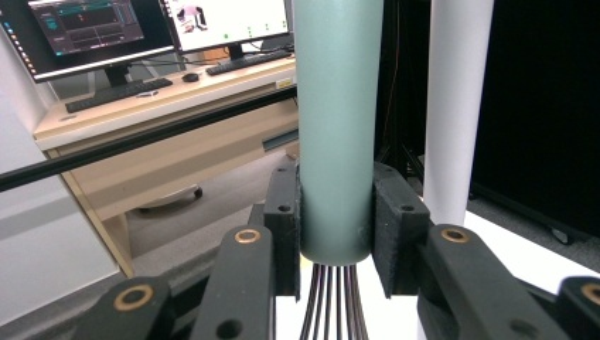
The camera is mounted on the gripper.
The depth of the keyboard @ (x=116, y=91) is 134.5 cm.
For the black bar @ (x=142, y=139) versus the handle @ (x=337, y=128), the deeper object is the black bar.
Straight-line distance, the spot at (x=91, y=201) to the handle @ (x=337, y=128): 139.6 cm.
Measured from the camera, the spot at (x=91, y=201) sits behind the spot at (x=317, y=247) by 110.5 cm.
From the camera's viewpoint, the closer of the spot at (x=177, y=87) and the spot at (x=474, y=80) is the spot at (x=474, y=80).
